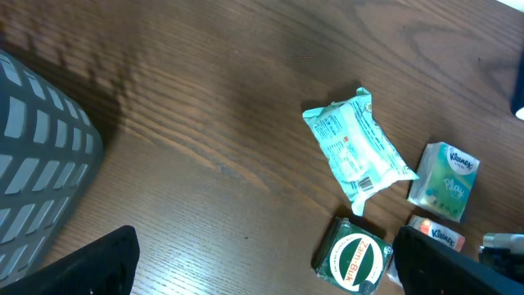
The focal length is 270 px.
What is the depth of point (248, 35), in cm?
31.7
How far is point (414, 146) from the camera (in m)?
0.318
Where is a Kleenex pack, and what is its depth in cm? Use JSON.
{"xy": [448, 167], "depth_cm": 28.6}
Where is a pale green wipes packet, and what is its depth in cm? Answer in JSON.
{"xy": [368, 166], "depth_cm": 27.2}
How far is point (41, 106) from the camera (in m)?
0.167
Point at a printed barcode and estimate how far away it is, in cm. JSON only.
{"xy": [364, 183], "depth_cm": 27.3}
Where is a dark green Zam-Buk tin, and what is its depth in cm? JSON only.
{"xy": [355, 254], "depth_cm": 26.9}
